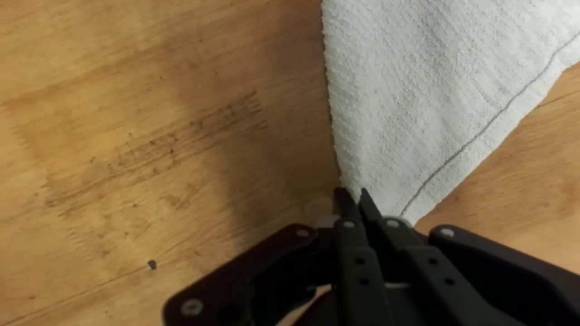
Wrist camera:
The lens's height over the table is 19.3 cm.
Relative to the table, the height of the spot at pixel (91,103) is 0.0 cm.
